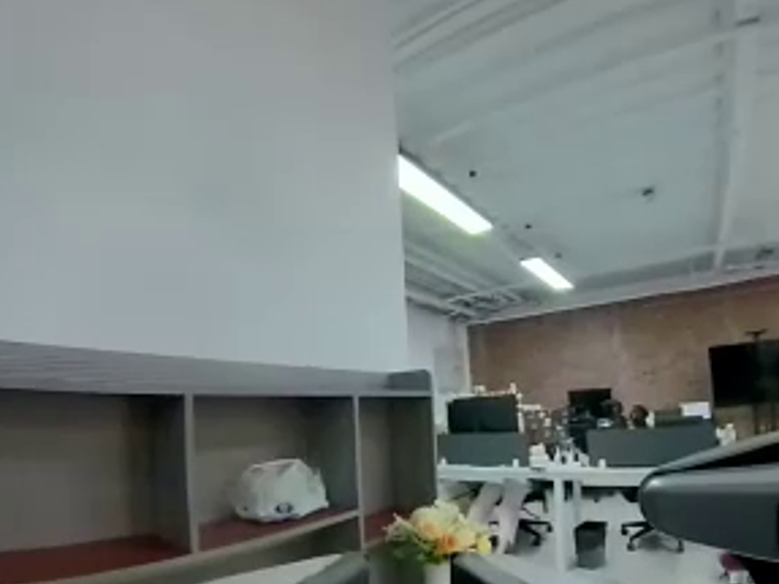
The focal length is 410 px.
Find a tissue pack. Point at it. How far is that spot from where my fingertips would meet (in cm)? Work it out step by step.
Where the fingertips would meet: at (432, 545), depth: about 11.0 cm
Tissue pack: at (275, 493), depth: about 62.1 cm
Forward = object depth - fingertip depth = 62.1 - 11.0 = 51.1 cm
Right of the fingertips: about -21.3 cm
Down from the fingertips: about 16.5 cm
Straight-line distance = sqrt(forward^2 + right^2 + down^2) = sqrt(51.1^2 + (-21.3)^2 + 16.5^2) = 57.8 cm
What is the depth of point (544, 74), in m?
1.856
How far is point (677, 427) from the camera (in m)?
2.221
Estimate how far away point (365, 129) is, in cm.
105.0
